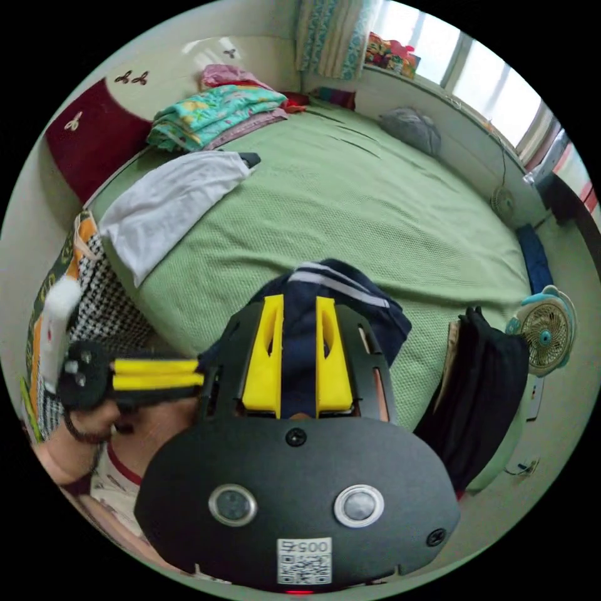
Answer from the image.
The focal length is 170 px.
Question: Is the spot at pixel column 412, row 196 set back farther from the camera than the spot at pixel column 339, row 235? Return a boolean.
Answer: true

Question: Along the viewing direction, how far away is the spot at pixel column 228, row 210 in inches?
Answer: From the look of it, the spot at pixel column 228, row 210 is 12.9 inches from the camera.

Question: Please tell me the depth of the spot at pixel column 156, row 286 as seen from the camera. (in inches)
Answer: The z-distance from the camera to the spot at pixel column 156, row 286 is 11.2 inches.

Question: How far back from the lens is the spot at pixel column 151, row 247 in inches?
Answer: The depth of the spot at pixel column 151, row 247 is 10.9 inches.

